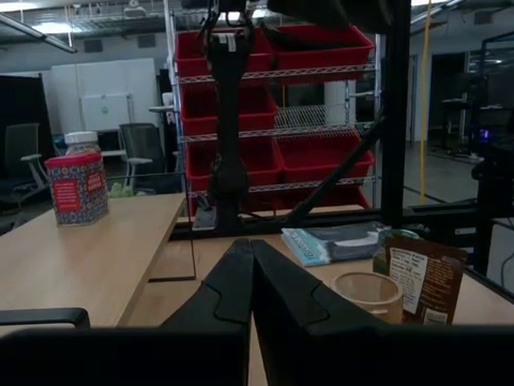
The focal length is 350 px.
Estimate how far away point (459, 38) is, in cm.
435.7
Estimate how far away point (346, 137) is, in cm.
218.4
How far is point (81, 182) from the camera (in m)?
0.41
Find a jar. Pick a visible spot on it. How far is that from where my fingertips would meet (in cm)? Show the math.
Where the fingertips would meet: at (255, 257), depth ≈ 11.0 cm
Jar: at (81, 140), depth ≈ 45.0 cm
Forward = object depth − fingertip depth = 45.0 − 11.0 = 34.0 cm
Right of the fingertips ≈ -19.4 cm
Down from the fingertips ≈ -9.1 cm
Total distance = √(forward² + right² + down²) = √(34.0² + (-19.4)² + (-9.1)²) = 40.2 cm
